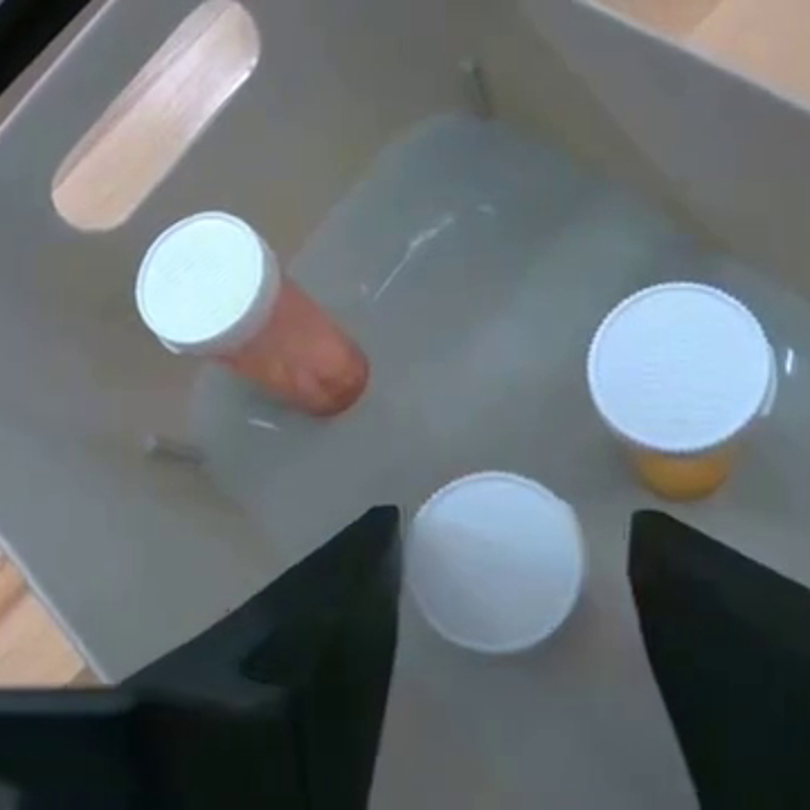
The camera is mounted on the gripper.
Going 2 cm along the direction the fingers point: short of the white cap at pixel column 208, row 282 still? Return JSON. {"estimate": true}
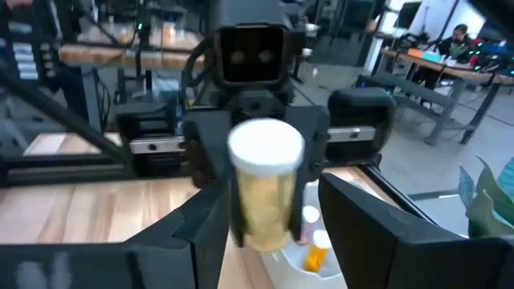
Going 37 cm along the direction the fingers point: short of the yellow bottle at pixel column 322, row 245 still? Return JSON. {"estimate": false}
